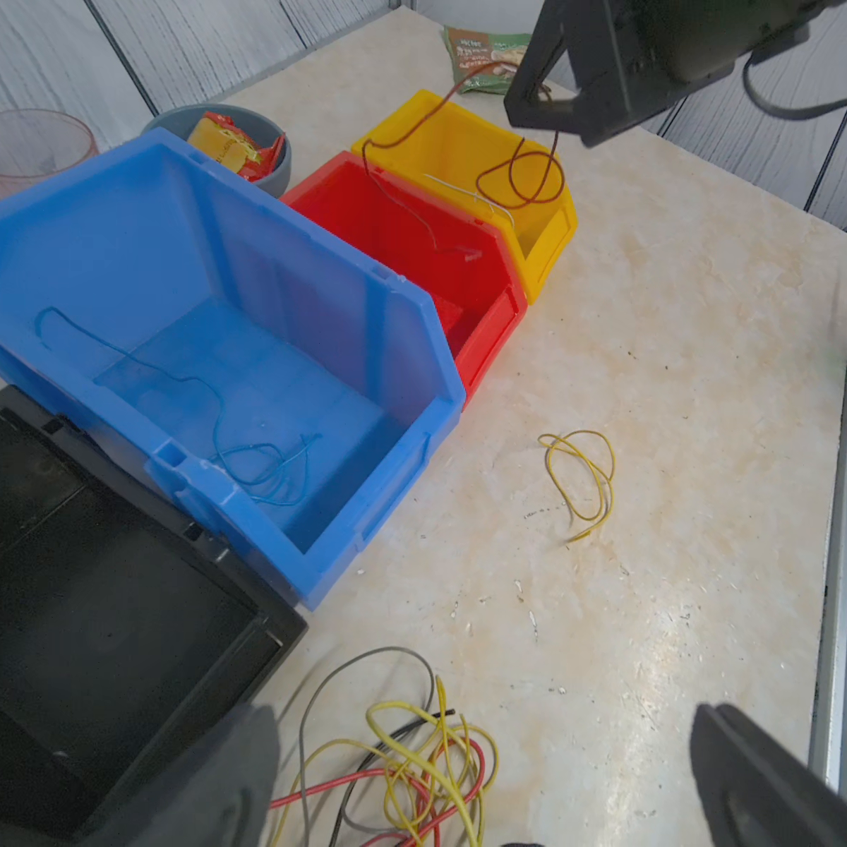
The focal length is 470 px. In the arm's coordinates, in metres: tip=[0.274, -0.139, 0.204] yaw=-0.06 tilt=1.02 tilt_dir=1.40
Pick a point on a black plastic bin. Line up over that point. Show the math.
Black plastic bin: pixel (24, 630)
Going straight down, the gripper lands at: (413, 741)
Offset right in the image ≈ -0.205 m
Offset up in the image ≈ 0.048 m
Image right, in the arm's axes = (cos(yaw), sin(yaw)) = (cos(-0.06), sin(-0.06)) = (0.998, -0.060)
Image up, in the arm's axes = (-sin(yaw), cos(yaw)) = (0.060, 0.998)
Move = offset right * image right + offset up * image up = -0.205 * (0.998, -0.060) + 0.048 * (0.060, 0.998) = (-0.202, 0.060) m
New position = tip + move = (0.274, -0.139) + (-0.202, 0.060) = (0.072, -0.079) m
Length of the move = sqrt((-0.202)^2 + 0.060^2) = 0.211 m
Lined up already (within 0.02 m)? 0.211 >= 0.02, so no
